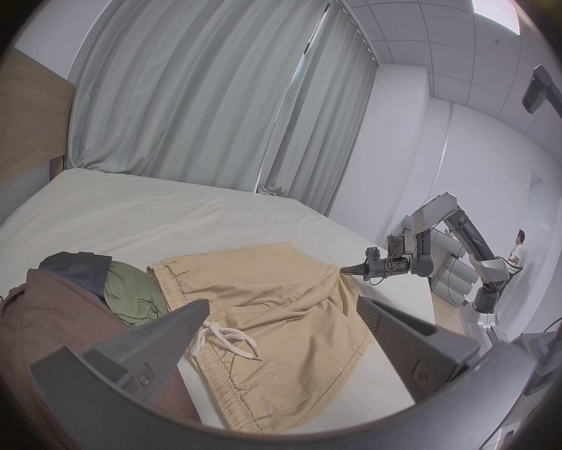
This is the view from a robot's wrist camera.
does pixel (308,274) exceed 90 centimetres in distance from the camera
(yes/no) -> no
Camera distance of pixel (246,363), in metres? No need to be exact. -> about 0.18 metres
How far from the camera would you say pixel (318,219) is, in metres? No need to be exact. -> about 1.25 metres
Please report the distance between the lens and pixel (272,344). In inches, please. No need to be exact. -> about 9 inches
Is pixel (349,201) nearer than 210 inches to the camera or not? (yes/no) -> yes
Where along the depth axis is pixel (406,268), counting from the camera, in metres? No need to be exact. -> about 0.39 metres
